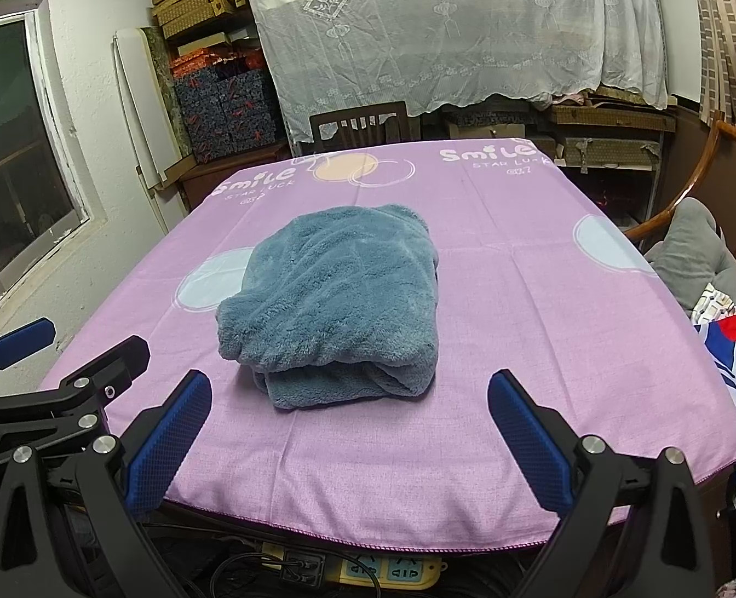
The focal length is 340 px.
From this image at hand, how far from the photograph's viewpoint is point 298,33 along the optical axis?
3.317 feet

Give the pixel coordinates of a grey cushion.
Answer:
(692,256)

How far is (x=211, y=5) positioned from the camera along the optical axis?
1.012 m

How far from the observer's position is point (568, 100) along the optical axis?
106.1cm

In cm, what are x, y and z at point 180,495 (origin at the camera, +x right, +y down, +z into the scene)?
(-15.4, 17.0, 21.7)

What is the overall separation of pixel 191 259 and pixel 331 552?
516 millimetres

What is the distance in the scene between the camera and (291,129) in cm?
129.1

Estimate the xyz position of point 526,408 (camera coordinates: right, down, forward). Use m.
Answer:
(0.046, 0.032, 0.086)

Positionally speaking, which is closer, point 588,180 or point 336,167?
point 336,167

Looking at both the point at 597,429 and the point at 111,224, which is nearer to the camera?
the point at 597,429

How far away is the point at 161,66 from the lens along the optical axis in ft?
3.878

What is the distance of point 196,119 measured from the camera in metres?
1.424

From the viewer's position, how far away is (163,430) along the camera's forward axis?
72 millimetres

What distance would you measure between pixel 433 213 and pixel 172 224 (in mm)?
1502

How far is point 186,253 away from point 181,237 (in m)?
0.095

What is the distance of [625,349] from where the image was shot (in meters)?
0.268

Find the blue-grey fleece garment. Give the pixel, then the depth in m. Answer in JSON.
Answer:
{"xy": [336, 299], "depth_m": 0.267}

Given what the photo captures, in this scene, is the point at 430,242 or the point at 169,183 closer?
the point at 430,242

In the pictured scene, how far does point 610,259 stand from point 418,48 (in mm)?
1147
